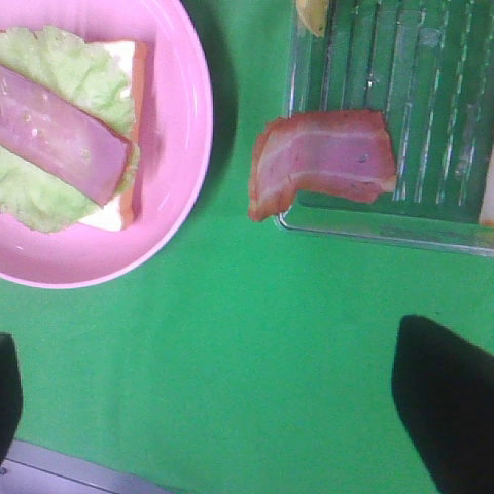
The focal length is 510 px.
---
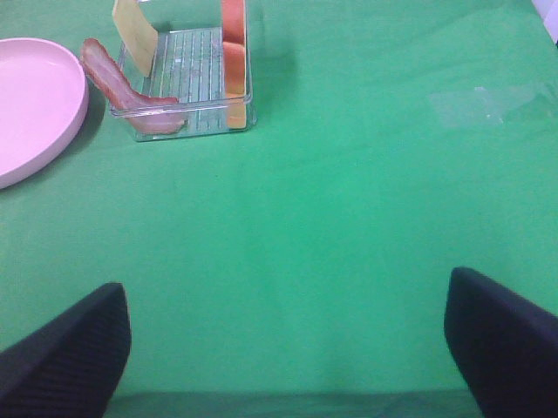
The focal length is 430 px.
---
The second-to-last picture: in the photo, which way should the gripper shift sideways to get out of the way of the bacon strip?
Left
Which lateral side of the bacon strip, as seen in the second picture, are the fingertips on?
Right
